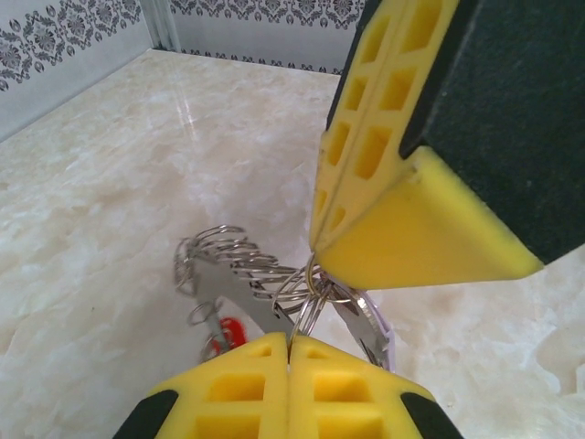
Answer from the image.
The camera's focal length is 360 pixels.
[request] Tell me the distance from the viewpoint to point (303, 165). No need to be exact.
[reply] 39 centimeters
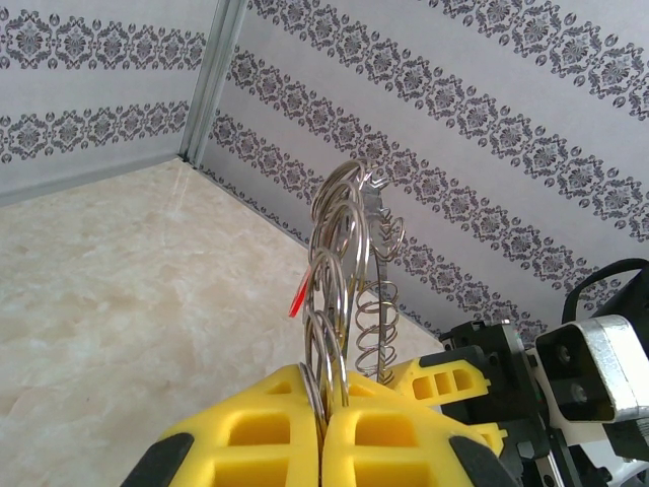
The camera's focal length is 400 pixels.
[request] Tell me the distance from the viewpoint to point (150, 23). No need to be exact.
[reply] 62 centimeters
